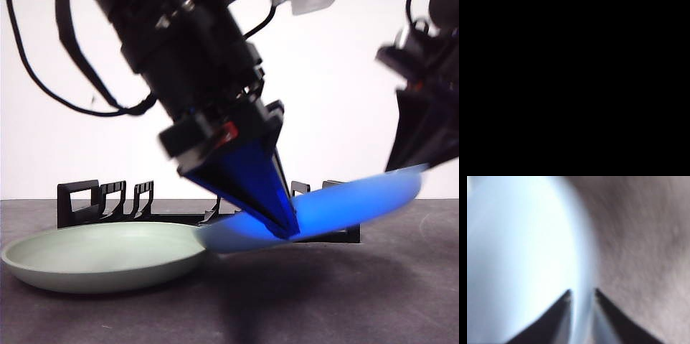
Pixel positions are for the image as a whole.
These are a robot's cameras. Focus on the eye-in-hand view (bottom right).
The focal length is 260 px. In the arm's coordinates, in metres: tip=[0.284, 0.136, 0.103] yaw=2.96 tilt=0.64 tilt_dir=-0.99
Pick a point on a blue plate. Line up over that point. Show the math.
Blue plate: at (509, 252)
Where the gripper would land: (638, 290)
Error right in the image ≈ -0.090 m
Error up in the image ≈ 0.029 m
Image right, in the arm's axes = (cos(yaw), sin(yaw)) = (cos(2.96), sin(2.96)) = (-0.984, 0.181)
Image up, in the arm's axes = (-sin(yaw), cos(yaw)) = (-0.181, -0.984)
Move = error right × image right + error up × image up = -0.090 × (-0.984, 0.181) + 0.029 × (-0.181, -0.984) = (0.083, -0.045) m
Target = tip + move = (0.284, 0.136) + (0.083, -0.045) = (0.367, 0.091) m
Distance to move = √(0.083² + (-0.045)²) = 0.094 m
Lined up before the move (within 0.02 m)? 0.094 ≥ 0.02, so no
